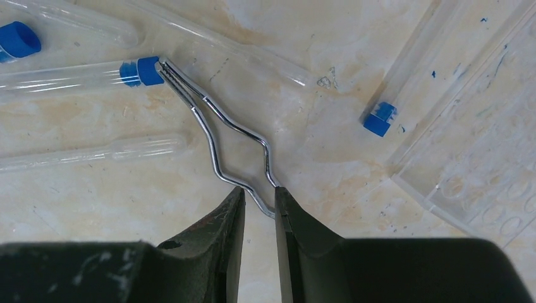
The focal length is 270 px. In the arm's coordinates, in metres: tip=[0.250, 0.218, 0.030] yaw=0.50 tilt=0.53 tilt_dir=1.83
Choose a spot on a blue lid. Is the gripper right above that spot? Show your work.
Blue lid: pixel (150, 77)
Where the gripper would land: (257, 178)
Gap right in the image: about -0.052 m
Gap up in the image: about 0.059 m
Image right, in the arm's axes = (cos(yaw), sin(yaw)) = (cos(0.50), sin(0.50)) = (0.878, 0.479)
Image up, in the arm's axes = (-sin(yaw), cos(yaw)) = (-0.479, 0.878)
Move = gap right * image right + gap up * image up = -0.052 * (0.878, 0.479) + 0.059 * (-0.479, 0.878) = (-0.074, 0.027) m
Goal = tip + move = (0.250, 0.218) + (-0.074, 0.027) = (0.176, 0.245) m
Length of the move = sqrt((-0.074)^2 + 0.027^2) = 0.079 m
Lined up (within 0.02 m)? 0.079 >= 0.02, so no
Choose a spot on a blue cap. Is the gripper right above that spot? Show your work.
Blue cap: pixel (377, 124)
Where the gripper would land: (257, 178)
Gap right in the image: about 0.063 m
Gap up in the image: about 0.035 m
Image right, in the arm's axes = (cos(yaw), sin(yaw)) = (cos(0.50), sin(0.50)) = (0.878, 0.479)
Image up, in the arm's axes = (-sin(yaw), cos(yaw)) = (-0.479, 0.878)
Move = gap right * image right + gap up * image up = 0.063 * (0.878, 0.479) + 0.035 * (-0.479, 0.878) = (0.039, 0.061) m
Goal = tip + move = (0.250, 0.218) + (0.039, 0.061) = (0.289, 0.279) m
Length of the move = sqrt(0.039^2 + 0.061^2) = 0.072 m
Lined up (within 0.02 m)? 0.072 >= 0.02, so no
